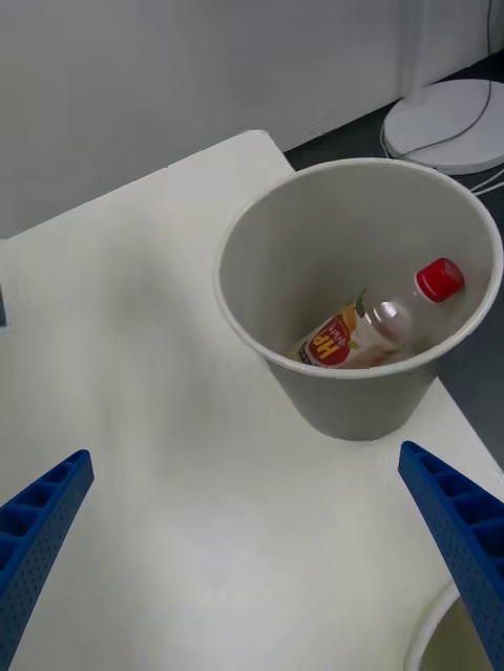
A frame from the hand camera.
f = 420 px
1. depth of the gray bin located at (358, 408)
It's roughly 33.1 centimetres from the lens.
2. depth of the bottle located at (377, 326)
It's roughly 39.7 centimetres from the lens.
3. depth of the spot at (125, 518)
It's roughly 48.0 centimetres from the lens.
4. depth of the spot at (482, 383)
It's roughly 115.2 centimetres from the lens.
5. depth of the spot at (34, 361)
It's roughly 63.8 centimetres from the lens.
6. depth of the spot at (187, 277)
It's roughly 65.3 centimetres from the lens.
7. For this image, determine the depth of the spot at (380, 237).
That's 40.4 centimetres.
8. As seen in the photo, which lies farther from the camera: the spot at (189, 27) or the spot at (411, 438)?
The spot at (189, 27).
